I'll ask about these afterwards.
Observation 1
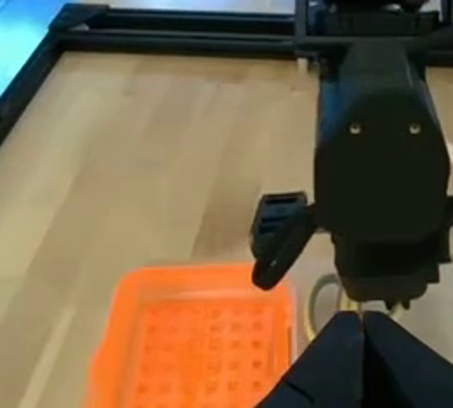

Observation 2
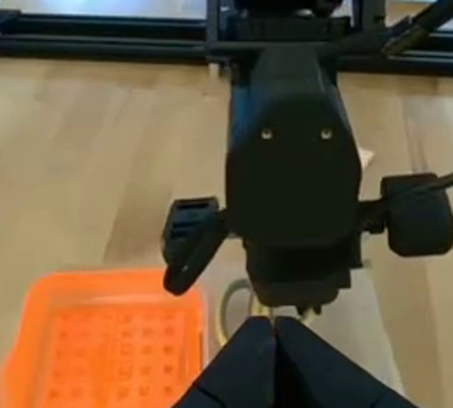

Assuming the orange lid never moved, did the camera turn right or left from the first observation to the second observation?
right
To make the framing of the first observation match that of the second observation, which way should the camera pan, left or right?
right
